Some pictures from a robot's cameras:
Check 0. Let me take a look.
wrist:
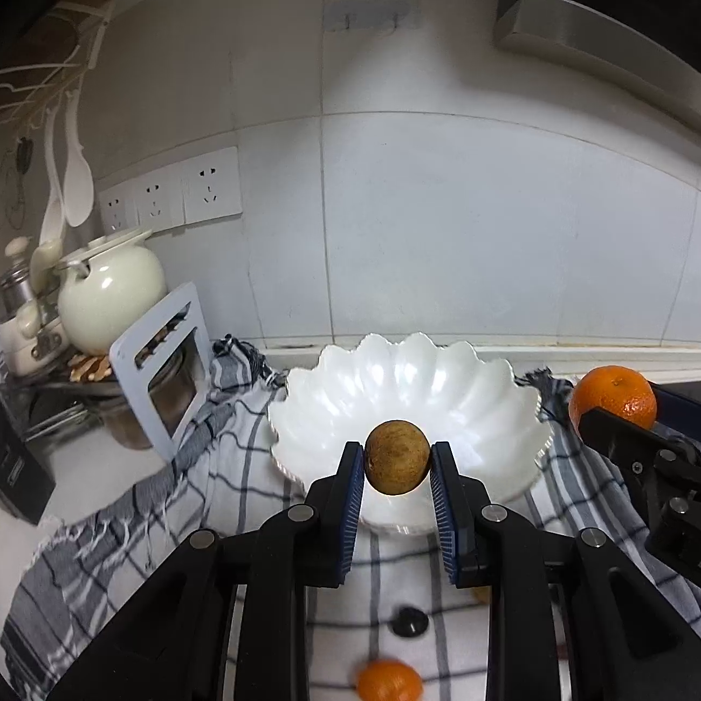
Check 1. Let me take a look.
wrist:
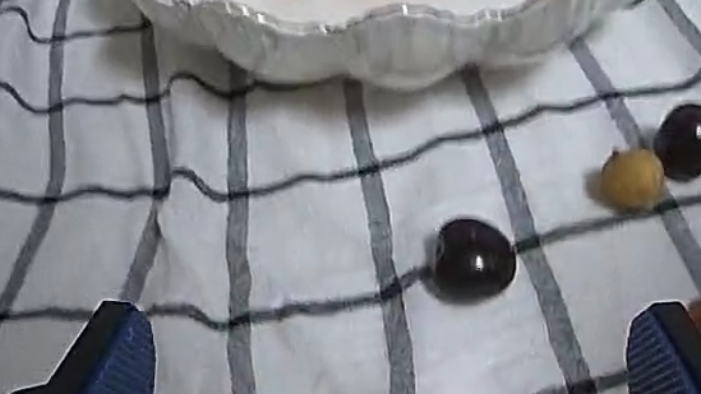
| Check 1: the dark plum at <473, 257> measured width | 3 cm |
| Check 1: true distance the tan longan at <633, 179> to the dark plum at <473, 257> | 7 cm |
